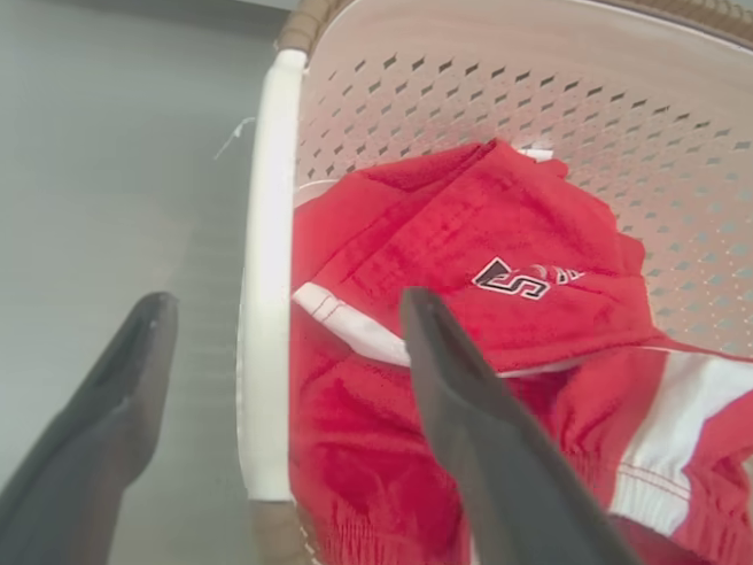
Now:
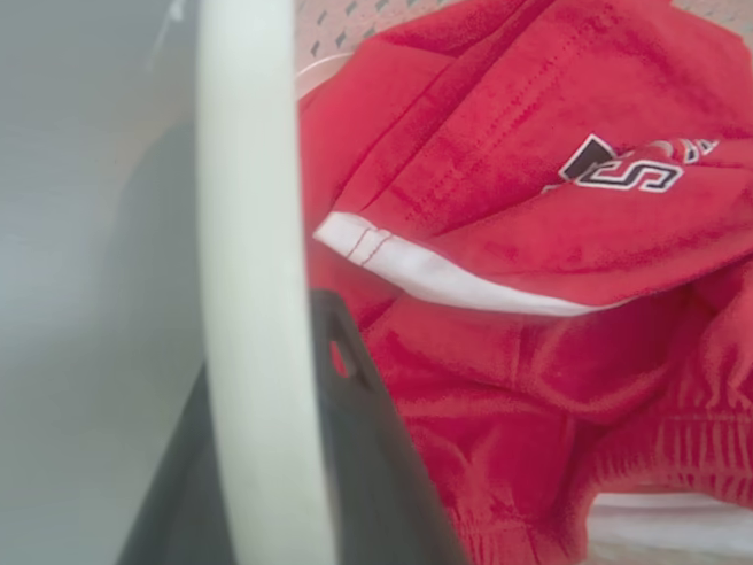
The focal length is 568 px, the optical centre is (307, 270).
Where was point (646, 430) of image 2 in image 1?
out of view
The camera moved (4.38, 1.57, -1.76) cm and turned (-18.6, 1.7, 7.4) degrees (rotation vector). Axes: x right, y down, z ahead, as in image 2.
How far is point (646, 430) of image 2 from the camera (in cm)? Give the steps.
Match in image 1: out of view, so can't triangulate
Estimated depth ≈ 18.5 cm
